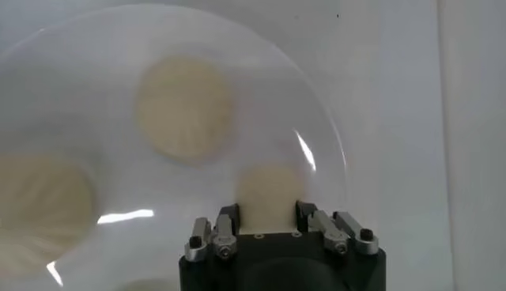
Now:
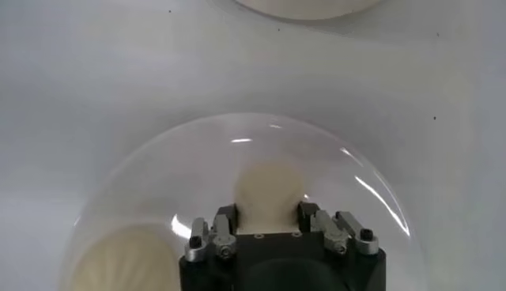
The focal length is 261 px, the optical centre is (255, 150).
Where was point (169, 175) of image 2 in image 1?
[68, 81]
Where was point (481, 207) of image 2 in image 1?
[390, 90]
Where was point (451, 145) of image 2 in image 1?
[360, 36]
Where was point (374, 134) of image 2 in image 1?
[290, 28]
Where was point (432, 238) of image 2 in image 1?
[354, 122]
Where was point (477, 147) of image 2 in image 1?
[382, 37]
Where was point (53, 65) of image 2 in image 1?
out of view
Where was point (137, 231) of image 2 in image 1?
[38, 152]
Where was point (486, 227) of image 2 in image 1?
[395, 107]
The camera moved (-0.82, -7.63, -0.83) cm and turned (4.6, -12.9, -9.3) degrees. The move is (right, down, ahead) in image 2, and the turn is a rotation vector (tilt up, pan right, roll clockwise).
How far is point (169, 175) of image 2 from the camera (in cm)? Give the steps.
Match in image 1: (68, 81)
Lens distortion: small
With the camera's turn undone = (68, 81) rotated by (-4.6, 12.9, 9.3) degrees = (158, 89)
Parallax in y = 89 - 175 = -86 px
Pixels from centre = 89 - 150 = -61 px
Depth = (focal length * move down - pixels from centre * move ahead) / parallax = (261 * (-7.63) - (-61) * (-0.83)) / (-86) = (-1991.43 - 50.63) / (-86) = -2042.06 / (-86) = 23.7 cm
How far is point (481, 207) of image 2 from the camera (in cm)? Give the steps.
Match in image 1: (390, 90)
Lens distortion: small
With the camera's turn undone = (390, 90) rotated by (-4.6, 12.9, 9.3) degrees = (481, 135)
Parallax in y = 135 - 207 = -72 px
Pixels from centre = 135 - 150 = -15 px
Depth = (focal length * move down - pixels from centre * move ahead) / parallax = (261 * (-7.63) - (-15) * (-0.83)) / (-72) = (-1991.43 - 12.45) / (-72) = -2003.88 / (-72) = 27.8 cm
